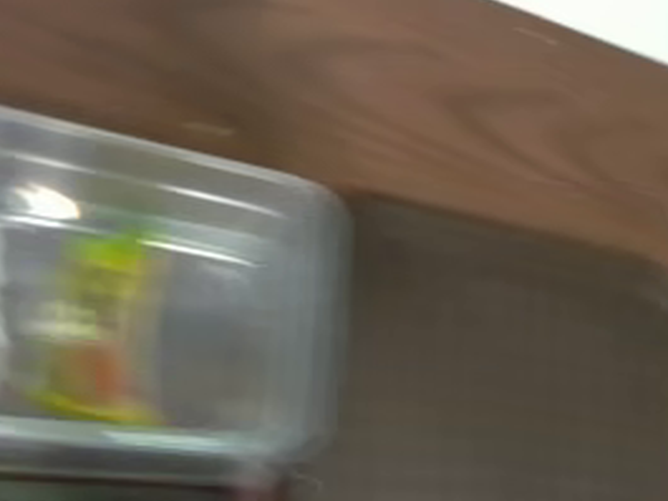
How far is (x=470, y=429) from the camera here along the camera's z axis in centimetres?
49.7

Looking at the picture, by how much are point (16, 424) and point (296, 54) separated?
0.309 metres

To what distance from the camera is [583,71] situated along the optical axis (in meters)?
0.639

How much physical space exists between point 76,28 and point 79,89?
0.040m

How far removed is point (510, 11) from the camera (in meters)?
0.638

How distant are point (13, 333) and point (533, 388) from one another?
0.299m

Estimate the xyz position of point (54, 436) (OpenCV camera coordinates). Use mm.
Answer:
(-107, 74, 345)

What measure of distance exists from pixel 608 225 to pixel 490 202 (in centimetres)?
9.9

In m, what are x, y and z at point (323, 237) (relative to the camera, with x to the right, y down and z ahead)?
(-0.004, -0.007, 0.518)

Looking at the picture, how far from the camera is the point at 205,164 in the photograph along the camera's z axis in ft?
1.329

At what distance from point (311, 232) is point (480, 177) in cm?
20.5

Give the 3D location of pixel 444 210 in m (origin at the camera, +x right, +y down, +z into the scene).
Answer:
(0.075, -0.027, 0.551)

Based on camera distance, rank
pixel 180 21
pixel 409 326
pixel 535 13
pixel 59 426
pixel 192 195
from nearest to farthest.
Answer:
1. pixel 59 426
2. pixel 192 195
3. pixel 409 326
4. pixel 180 21
5. pixel 535 13

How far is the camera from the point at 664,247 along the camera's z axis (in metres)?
0.597

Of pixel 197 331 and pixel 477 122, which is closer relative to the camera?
pixel 197 331

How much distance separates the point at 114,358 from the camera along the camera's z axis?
0.394 m

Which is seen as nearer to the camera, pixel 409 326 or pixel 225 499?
pixel 225 499

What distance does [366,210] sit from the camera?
20.96 inches

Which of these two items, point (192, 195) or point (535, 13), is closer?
point (192, 195)

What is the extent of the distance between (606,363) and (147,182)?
319mm

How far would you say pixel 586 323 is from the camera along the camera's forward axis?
0.550m

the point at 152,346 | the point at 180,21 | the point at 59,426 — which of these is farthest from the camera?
the point at 180,21

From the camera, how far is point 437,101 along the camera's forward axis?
0.584 metres
